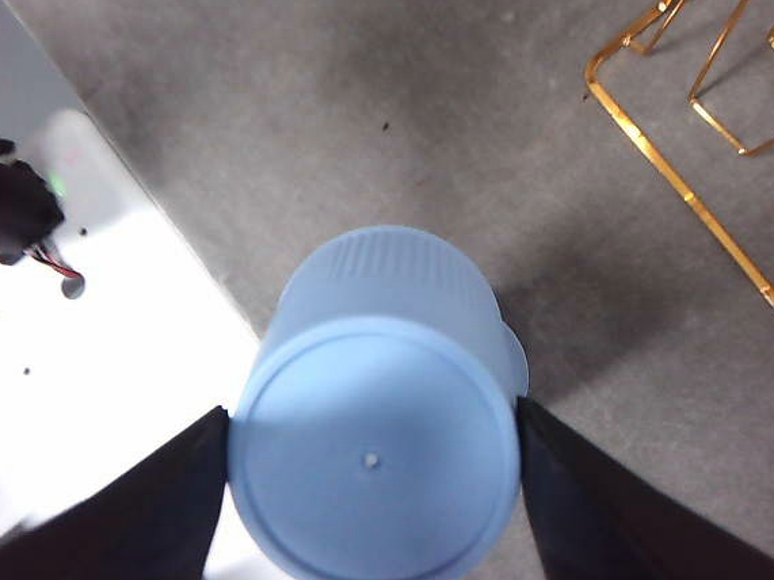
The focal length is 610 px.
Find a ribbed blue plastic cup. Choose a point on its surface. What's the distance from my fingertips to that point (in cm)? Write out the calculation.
Where the fingertips would meet: pixel (374, 422), depth ~ 12.3 cm
Ribbed blue plastic cup: pixel (380, 469), depth ~ 12.0 cm
Ahead = object depth - fingertip depth = 12.0 - 12.3 = -0.3 cm
Right of the fingertips ~ 0.1 cm
Down from the fingertips ~ 0.8 cm
Distance = sqrt(ahead**2 + right**2 + down**2) = sqrt((-0.3)**2 + 0.1**2 + 0.8**2) = 0.9 cm
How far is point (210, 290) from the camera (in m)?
0.411
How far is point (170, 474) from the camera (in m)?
0.094
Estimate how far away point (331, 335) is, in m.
0.115
